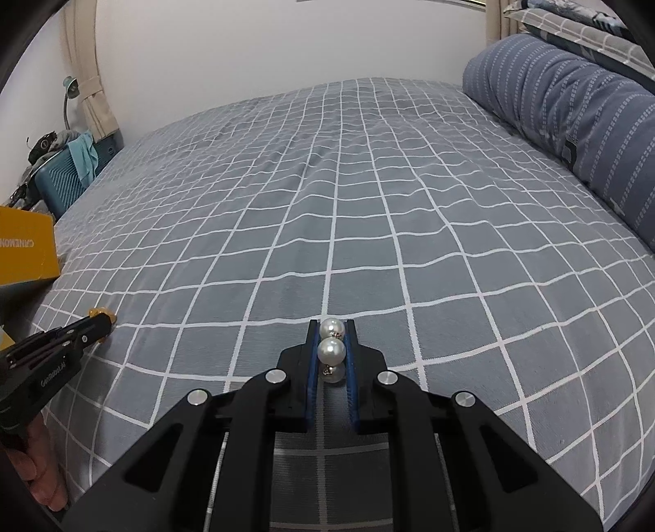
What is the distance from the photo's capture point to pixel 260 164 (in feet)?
1.215

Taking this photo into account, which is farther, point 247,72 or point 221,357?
point 247,72

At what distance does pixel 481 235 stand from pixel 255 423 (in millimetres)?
203

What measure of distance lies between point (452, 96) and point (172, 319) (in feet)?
2.726

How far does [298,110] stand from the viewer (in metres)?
0.594

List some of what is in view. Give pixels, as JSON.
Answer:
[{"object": "blue striped bolster", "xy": [573, 119]}]

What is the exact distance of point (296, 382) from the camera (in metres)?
0.073

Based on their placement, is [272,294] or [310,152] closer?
[272,294]

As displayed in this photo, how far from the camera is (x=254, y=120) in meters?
0.605

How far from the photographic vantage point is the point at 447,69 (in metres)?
0.646

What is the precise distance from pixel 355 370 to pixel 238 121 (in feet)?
2.523

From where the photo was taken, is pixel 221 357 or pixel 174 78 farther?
pixel 174 78

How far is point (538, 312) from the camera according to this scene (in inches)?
4.67

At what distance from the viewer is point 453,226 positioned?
19.7 cm

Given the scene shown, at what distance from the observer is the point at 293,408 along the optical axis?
6.3 cm

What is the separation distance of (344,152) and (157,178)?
1.432 ft

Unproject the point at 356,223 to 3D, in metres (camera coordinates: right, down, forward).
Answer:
(0.019, -0.037, 0.217)

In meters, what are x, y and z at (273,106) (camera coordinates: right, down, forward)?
(-0.186, -0.488, 0.646)
